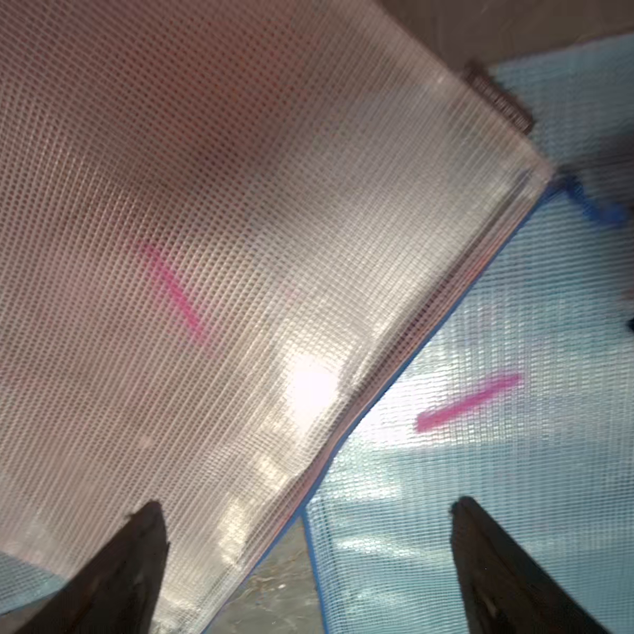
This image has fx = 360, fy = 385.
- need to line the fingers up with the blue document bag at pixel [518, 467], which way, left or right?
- right
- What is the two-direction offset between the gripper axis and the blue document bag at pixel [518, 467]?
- right: 12.0 centimeters, then down: 7.7 centimeters
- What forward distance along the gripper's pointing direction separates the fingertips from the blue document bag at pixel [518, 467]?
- ~8.2 centimeters
